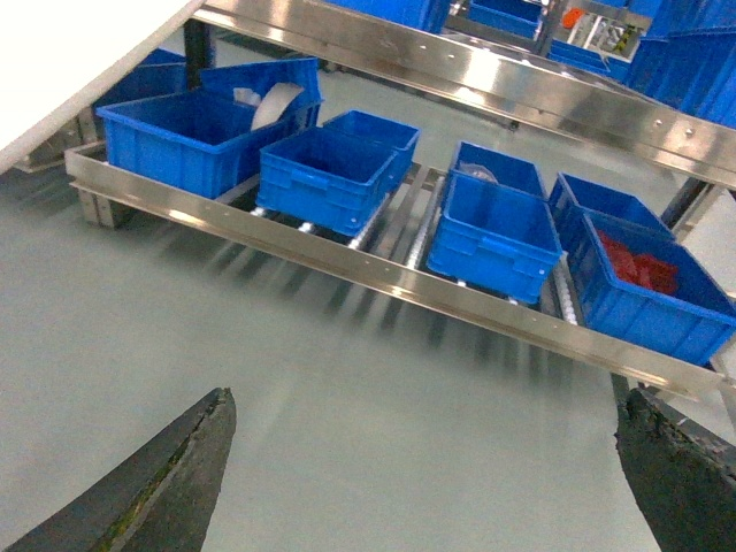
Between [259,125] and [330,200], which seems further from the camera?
[259,125]

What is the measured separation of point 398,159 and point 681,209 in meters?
1.094

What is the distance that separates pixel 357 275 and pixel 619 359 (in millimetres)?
729

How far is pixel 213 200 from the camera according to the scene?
1.277 meters

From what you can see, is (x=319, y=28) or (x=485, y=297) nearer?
(x=319, y=28)

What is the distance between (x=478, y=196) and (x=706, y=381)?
85.3 cm

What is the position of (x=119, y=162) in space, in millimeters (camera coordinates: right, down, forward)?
(-734, -352, 1314)

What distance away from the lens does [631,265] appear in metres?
1.433

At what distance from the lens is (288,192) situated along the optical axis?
131.4cm

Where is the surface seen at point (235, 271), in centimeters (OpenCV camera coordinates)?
(-50.2, -4.9, 165.0)

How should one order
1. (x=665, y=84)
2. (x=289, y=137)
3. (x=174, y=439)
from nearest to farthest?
(x=174, y=439) < (x=665, y=84) < (x=289, y=137)

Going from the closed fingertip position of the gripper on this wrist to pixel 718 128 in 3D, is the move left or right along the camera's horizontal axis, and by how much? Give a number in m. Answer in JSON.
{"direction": "right", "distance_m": 0.628}

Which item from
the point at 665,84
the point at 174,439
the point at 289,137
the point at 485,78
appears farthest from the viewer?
the point at 289,137

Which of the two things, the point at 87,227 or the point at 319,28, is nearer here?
the point at 319,28

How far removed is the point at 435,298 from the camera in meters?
1.239

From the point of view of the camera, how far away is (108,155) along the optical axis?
131.4cm

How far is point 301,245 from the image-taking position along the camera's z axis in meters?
1.258

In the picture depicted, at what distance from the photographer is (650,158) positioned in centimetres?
90.4

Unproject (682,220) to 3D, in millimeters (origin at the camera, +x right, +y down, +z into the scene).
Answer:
(1163, -248, 1736)

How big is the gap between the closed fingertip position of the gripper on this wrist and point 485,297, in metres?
1.139

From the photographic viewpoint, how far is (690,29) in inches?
46.77

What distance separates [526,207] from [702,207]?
0.706 m

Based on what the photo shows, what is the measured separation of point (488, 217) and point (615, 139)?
72.5 cm

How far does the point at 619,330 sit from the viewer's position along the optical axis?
1.204 metres

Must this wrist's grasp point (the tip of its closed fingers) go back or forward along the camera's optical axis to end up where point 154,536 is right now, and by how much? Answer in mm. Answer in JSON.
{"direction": "back", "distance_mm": 29}

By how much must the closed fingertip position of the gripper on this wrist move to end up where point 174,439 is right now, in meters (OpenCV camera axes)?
(-0.045, 0.005, -0.019)
